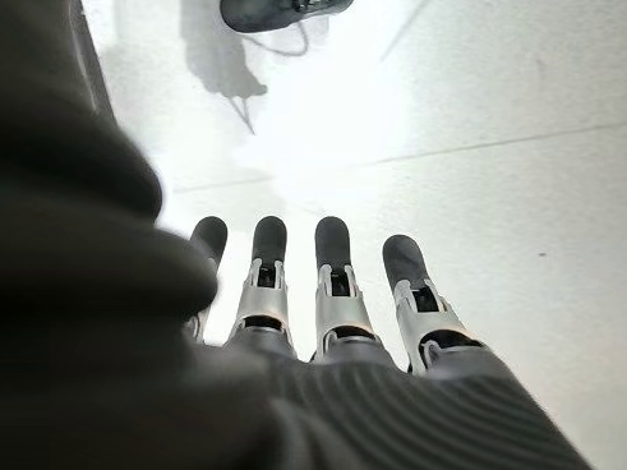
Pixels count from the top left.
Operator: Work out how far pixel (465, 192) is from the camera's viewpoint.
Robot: roughly 59.1 centimetres
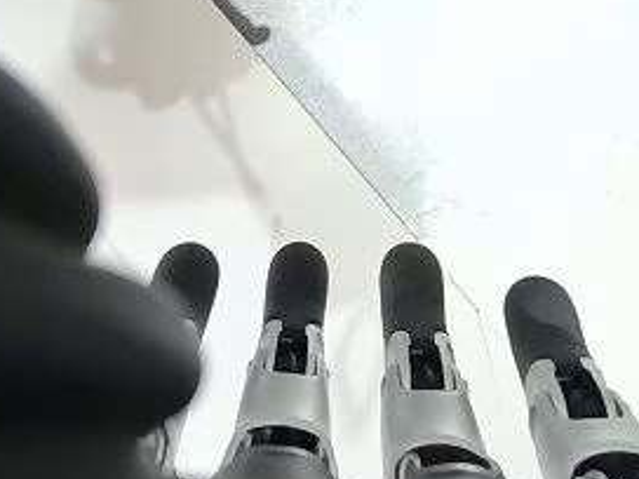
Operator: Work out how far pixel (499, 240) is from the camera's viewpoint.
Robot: roughly 69.8 centimetres
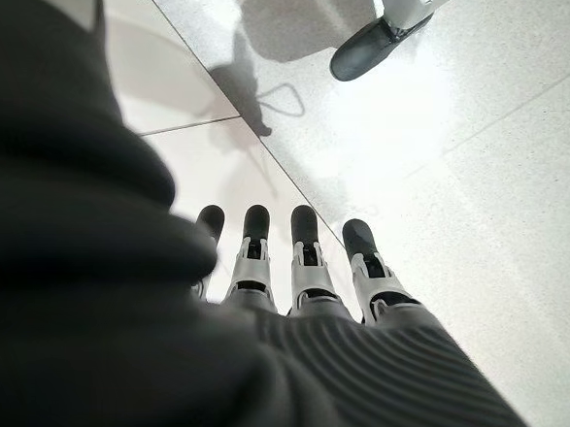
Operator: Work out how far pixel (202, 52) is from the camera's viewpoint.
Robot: roughly 58.9 centimetres
